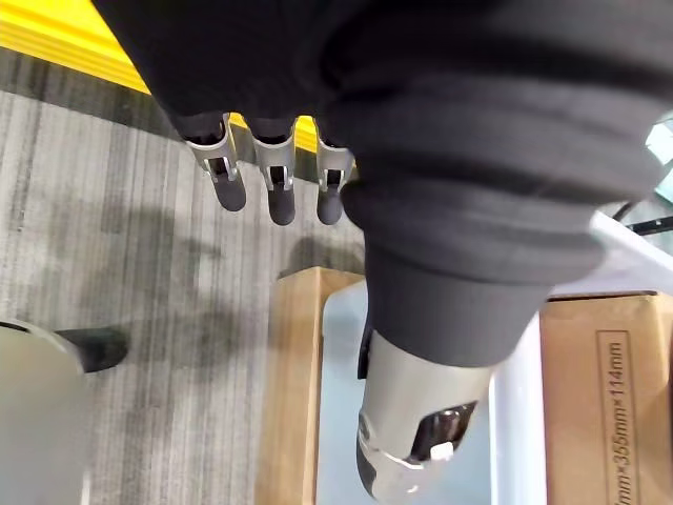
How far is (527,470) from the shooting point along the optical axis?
0.210 metres

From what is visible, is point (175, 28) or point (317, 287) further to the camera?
point (317, 287)

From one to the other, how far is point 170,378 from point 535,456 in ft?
1.651

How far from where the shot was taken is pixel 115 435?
462 millimetres

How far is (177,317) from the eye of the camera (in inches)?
20.56

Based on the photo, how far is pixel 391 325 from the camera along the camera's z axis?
0.069 meters

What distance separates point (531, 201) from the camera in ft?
0.169

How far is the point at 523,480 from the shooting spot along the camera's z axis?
0.211 m

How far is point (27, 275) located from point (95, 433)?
0.243 meters

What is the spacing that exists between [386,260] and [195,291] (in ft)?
1.790

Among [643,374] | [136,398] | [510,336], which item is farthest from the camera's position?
[136,398]

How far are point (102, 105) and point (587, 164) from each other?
26.42 inches

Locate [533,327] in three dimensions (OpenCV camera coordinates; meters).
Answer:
(0.131, 0.045, 0.220)

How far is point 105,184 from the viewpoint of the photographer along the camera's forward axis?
49.8 centimetres

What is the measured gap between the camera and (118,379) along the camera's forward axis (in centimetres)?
47.3

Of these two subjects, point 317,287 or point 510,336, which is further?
point 317,287

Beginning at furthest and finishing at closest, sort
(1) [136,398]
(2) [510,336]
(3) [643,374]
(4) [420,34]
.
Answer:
(1) [136,398], (3) [643,374], (2) [510,336], (4) [420,34]

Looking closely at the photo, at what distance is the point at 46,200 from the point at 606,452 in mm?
678

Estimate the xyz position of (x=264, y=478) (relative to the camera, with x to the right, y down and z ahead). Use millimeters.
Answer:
(-138, 370, 546)

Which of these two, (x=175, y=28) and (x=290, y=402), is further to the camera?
(x=290, y=402)

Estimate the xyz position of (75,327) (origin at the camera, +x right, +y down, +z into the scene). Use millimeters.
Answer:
(-388, 94, 457)

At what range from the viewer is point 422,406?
0.238 ft

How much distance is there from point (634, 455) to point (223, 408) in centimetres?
53.3
